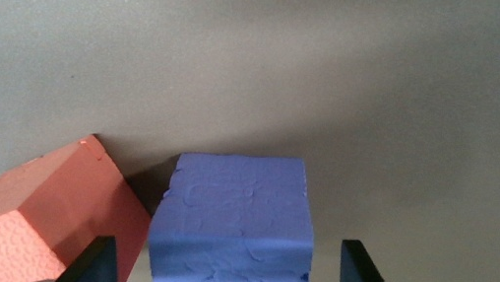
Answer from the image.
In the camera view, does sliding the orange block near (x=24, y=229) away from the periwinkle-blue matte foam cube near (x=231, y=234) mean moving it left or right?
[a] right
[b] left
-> [b]
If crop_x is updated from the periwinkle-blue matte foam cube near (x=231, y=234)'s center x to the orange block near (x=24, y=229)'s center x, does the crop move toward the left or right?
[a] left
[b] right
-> [a]
